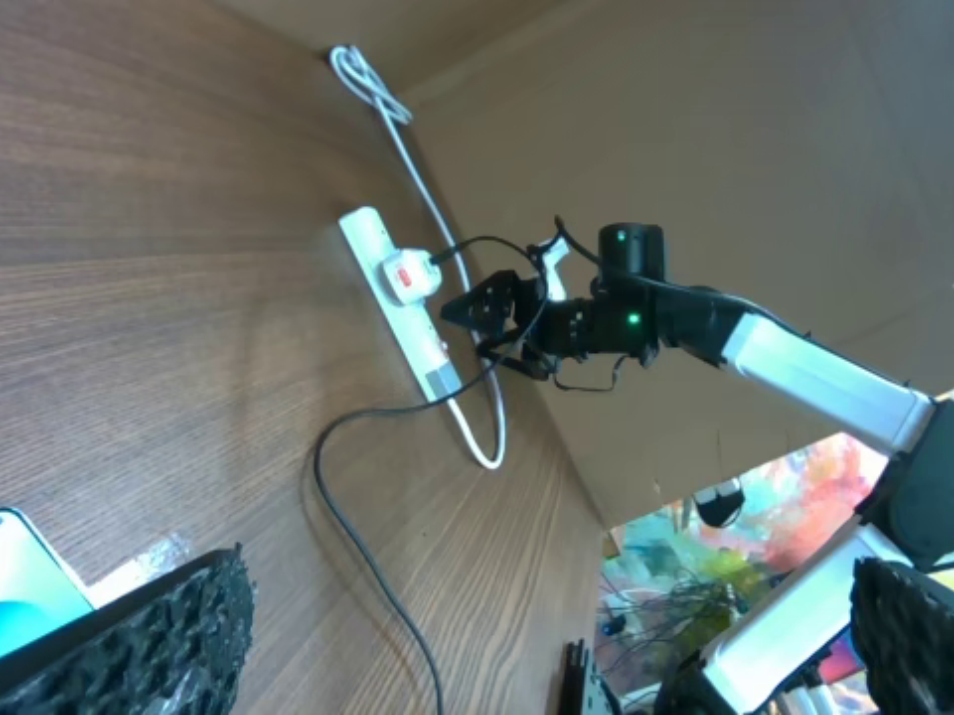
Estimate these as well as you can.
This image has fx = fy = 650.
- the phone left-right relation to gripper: Left
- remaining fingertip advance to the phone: 9.4 centimetres
